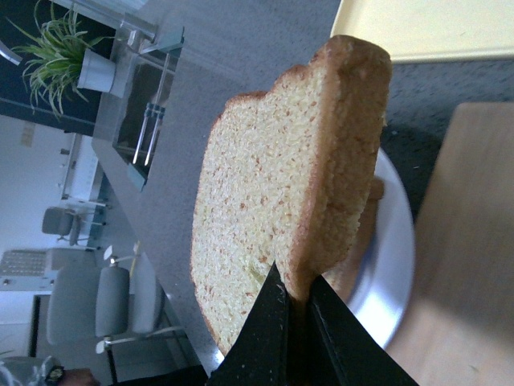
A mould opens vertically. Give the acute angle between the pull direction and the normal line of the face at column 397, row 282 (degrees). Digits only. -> 5
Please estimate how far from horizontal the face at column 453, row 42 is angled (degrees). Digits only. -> 2
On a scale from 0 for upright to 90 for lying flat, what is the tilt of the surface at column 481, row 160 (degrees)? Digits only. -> 89
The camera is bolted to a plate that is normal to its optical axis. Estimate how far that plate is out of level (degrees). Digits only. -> 56
